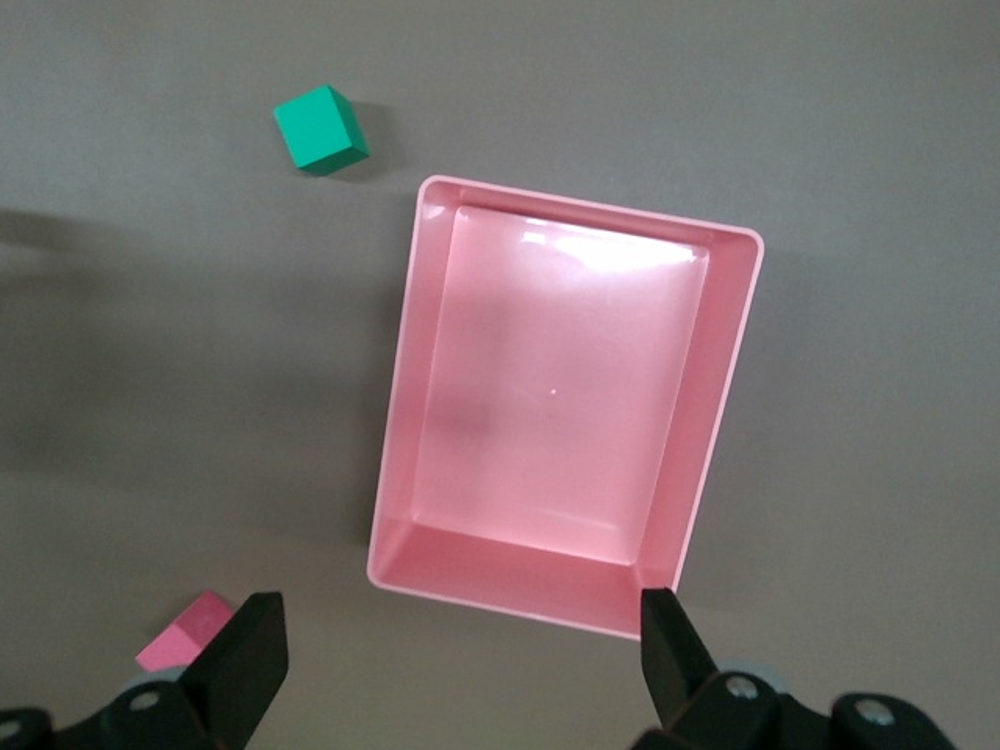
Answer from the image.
So how far away from us is the green cube in this picture?
Answer:
467 mm
What's the grasp width for the green cube?
Answer:
62 mm
Give me the range from the camera to the empty bin.
Answer:
435 mm
